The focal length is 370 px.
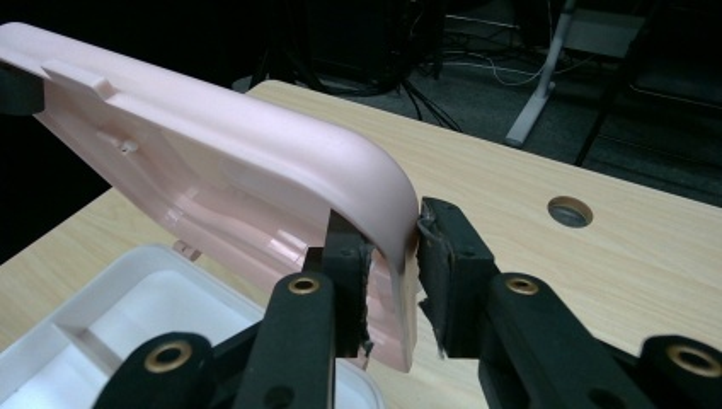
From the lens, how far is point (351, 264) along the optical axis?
7.6 centimetres

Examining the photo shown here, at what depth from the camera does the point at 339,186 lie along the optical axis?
0.08 metres

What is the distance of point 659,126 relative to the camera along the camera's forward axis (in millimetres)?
1492

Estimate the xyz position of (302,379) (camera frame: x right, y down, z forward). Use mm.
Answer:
(-8, 24, 50)

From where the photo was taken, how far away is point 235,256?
215 mm

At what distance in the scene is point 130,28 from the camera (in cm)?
109.9

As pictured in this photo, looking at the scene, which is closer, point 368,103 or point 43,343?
point 43,343

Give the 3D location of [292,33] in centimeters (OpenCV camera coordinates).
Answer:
(-27.6, -68.8, 148.8)

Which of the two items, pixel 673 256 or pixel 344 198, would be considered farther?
pixel 673 256

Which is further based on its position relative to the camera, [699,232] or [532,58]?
[532,58]

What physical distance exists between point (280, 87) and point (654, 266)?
596 millimetres

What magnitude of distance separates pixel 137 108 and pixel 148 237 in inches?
15.86

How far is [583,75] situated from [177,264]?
80.81 inches

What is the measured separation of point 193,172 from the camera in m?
0.20

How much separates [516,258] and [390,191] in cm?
35.1

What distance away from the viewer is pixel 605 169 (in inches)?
53.24

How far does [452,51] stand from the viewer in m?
2.01
